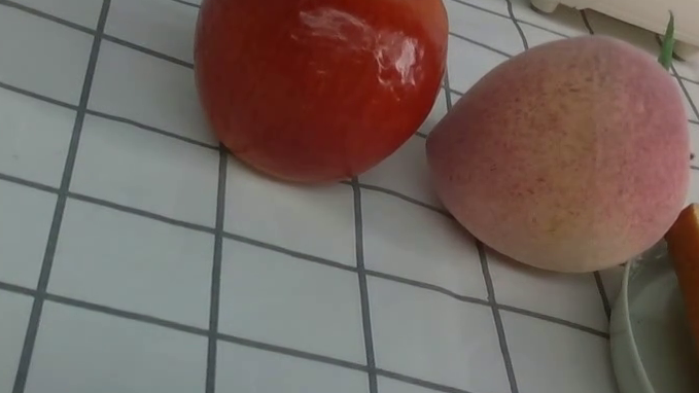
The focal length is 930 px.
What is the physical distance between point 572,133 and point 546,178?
0.049 ft

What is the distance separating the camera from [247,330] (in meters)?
0.24

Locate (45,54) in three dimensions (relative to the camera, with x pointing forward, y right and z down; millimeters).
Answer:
(290, -96, -45)

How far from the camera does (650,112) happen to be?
0.28m

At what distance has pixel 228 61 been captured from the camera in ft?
0.87

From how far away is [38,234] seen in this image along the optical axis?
0.24 metres

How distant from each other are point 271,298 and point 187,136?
65 millimetres

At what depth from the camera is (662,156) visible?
28.4cm

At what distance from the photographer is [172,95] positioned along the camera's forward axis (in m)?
0.30

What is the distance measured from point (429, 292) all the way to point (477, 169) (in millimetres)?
41

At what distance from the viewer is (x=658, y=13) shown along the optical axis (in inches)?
18.09

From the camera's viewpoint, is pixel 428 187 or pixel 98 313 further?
pixel 428 187

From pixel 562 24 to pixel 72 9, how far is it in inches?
9.73

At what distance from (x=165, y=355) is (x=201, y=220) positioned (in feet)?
0.17

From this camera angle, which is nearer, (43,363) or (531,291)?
(43,363)

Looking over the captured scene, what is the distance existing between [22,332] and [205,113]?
10.9cm

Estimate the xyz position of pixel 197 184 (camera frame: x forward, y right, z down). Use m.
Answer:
(0.279, -0.046, -0.004)

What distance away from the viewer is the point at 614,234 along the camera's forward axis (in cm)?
28.5

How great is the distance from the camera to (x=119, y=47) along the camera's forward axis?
0.31 m

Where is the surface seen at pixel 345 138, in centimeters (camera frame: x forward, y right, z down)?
(27.0, -0.1, -1.7)
